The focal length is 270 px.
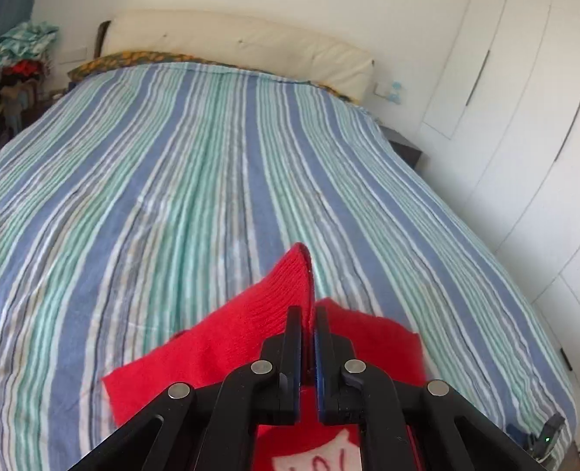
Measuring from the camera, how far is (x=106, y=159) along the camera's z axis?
61.5 cm

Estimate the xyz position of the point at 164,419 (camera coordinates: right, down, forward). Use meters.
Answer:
(-0.034, 0.048, 0.052)

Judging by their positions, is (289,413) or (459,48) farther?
(459,48)

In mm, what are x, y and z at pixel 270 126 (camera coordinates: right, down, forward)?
(-84, -445, 1027)

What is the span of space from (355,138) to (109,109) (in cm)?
110.4

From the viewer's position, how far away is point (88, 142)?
0.66m

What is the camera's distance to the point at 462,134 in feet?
4.71

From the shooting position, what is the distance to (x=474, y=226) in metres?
1.37

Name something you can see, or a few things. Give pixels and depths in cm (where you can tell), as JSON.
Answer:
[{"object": "small red knitted sweater", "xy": [221, 348]}, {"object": "striped bed cover", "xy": [178, 184], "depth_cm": 59.2}, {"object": "cream headboard", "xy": [238, 45], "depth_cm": 111.0}, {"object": "dark bedside table", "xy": [408, 150], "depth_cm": 156.0}]

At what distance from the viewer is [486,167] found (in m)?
1.27

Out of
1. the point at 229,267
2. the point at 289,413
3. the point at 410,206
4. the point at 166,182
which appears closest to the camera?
the point at 289,413

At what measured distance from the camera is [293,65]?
124.2 centimetres

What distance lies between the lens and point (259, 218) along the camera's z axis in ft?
1.85

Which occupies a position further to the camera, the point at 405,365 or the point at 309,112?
the point at 309,112

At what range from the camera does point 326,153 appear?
967mm

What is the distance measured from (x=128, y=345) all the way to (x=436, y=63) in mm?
2282

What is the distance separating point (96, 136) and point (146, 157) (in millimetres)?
285

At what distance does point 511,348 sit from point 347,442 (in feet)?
1.55
